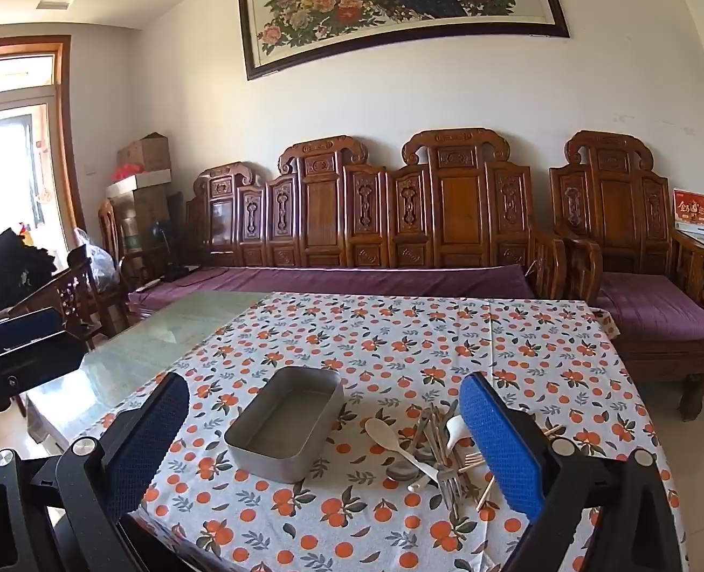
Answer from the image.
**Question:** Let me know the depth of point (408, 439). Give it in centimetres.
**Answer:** Approx. 45.4 centimetres.

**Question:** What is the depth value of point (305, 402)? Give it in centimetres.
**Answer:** Approx. 55.6 centimetres.

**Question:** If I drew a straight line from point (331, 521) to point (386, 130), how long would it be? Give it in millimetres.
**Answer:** Approx. 1629 millimetres.

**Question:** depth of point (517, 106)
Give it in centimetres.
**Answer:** Approx. 127.0 centimetres.

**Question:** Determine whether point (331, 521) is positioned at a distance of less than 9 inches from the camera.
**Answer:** No.

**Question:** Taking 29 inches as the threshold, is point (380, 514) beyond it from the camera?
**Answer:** No.

